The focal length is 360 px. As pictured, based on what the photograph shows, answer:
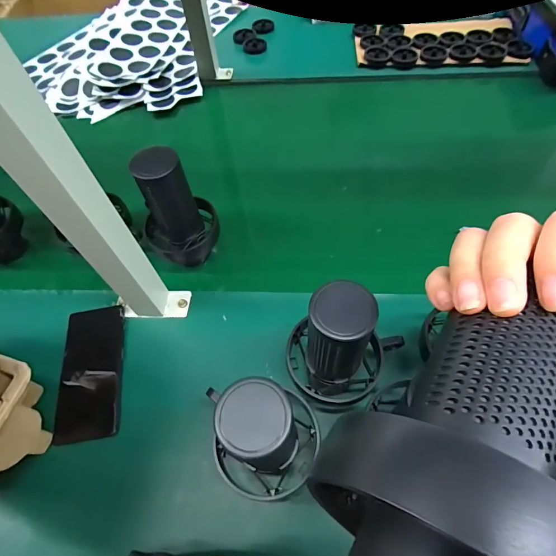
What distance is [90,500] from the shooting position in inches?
15.46

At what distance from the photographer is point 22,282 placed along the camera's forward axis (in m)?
0.592

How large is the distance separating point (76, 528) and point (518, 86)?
3.444 ft

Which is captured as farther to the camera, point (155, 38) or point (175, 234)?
point (155, 38)

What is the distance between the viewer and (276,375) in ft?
1.433

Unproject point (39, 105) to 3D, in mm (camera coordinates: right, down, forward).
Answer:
(-166, -121, 253)

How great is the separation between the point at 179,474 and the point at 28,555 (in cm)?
16.3

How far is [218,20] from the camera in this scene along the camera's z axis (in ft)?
2.885

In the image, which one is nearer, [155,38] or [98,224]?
[98,224]

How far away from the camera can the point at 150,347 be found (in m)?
0.460

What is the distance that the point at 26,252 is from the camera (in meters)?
0.574

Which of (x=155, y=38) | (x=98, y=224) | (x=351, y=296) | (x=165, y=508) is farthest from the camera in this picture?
(x=155, y=38)

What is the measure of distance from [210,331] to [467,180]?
3.555 ft

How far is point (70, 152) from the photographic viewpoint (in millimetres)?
287

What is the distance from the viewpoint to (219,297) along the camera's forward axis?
496 millimetres

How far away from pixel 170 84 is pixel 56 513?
2.396 ft

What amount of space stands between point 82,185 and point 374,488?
308 mm

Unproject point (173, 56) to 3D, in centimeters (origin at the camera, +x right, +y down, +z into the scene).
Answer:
(-22.3, -47.0, 76.9)

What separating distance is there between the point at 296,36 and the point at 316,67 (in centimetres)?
10.5

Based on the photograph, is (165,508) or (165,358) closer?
(165,508)

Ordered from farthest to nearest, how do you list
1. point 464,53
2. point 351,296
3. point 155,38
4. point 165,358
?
point 155,38, point 464,53, point 165,358, point 351,296

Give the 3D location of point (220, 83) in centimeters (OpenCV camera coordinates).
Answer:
(-11.9, -40.4, 75.2)

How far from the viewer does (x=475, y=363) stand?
0.455 ft
